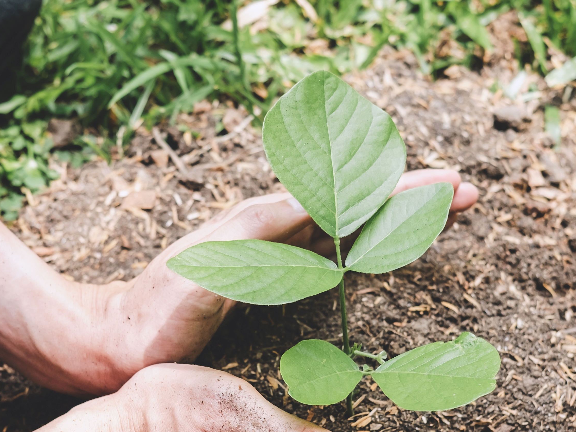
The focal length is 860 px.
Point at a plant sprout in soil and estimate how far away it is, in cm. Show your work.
Position in the image: (343, 206)
Opposite edges: (290, 90), (403, 408)
Apparent span = sqrt((403 - 290)^2 + (408 - 90)^2) = 337 px
Real span: about 14.5 cm
Depth = focal length * real span / apparent span = 860 * 14.5 / 337 = 37.0 cm
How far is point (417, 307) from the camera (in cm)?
46.0
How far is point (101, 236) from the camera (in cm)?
52.6
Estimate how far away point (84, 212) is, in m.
0.542
